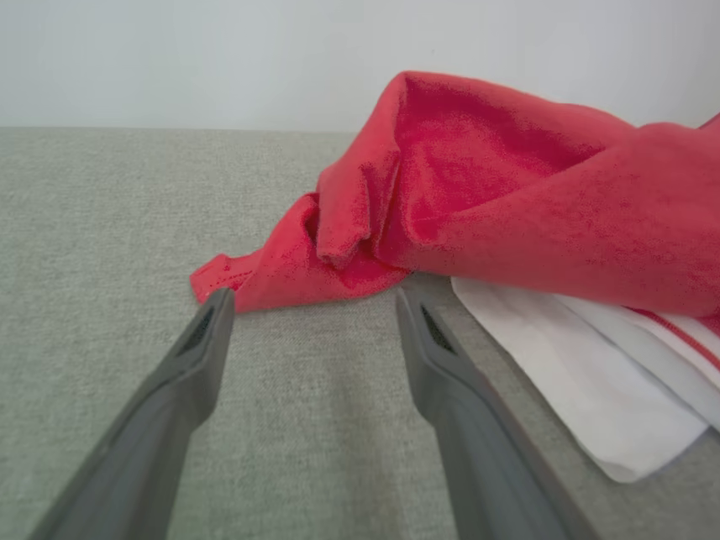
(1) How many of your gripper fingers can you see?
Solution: Two gripper fingers.
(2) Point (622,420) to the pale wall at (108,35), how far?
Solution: 45.0 cm
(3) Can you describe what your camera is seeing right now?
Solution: A crumpled red piece of fabric lies on a grey, textured surface, with white fabric partly tucked beneath it on the right. A plain pale background is visible behind the surface. Two dark grey gripper fingers reach in from the bottom of the view.
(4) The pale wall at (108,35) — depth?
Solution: 33.4 cm
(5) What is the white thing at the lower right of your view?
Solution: It is a piece of folded white fabric, possibly part of a garment.
